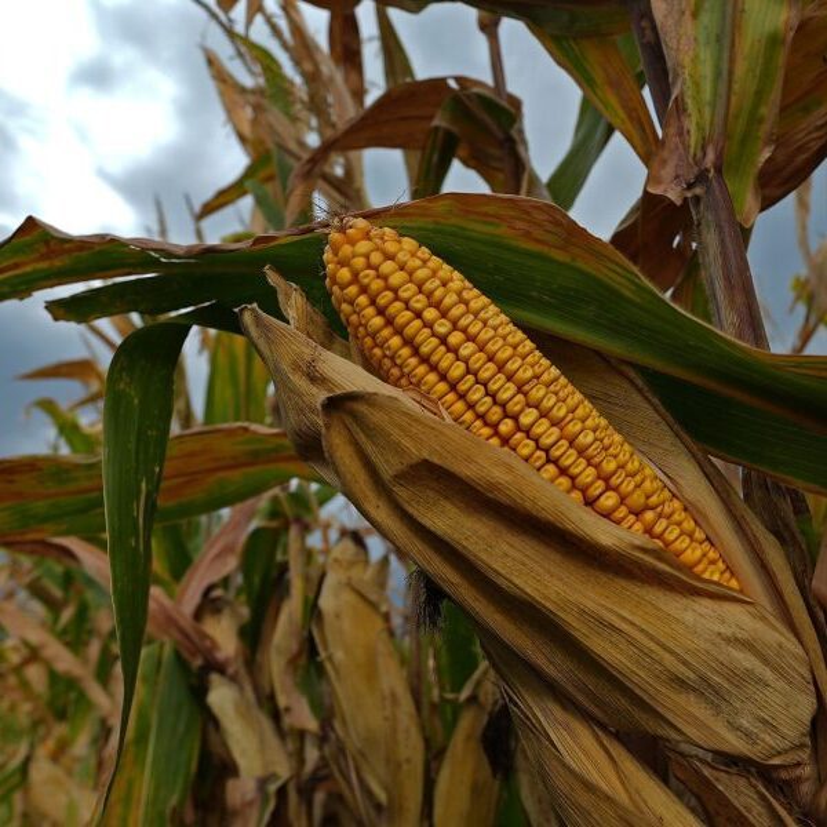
A string stretched from the corn husk @ (552, 569) to the corn cob @ (498, 383) would measure 63 mm.
Checking the corn husk @ (552, 569) against the green corn leaf blade @ (135, 480), the one with less depth is the corn husk.
The longest visible dimension of the corn husk @ (552, 569) is 214 mm.
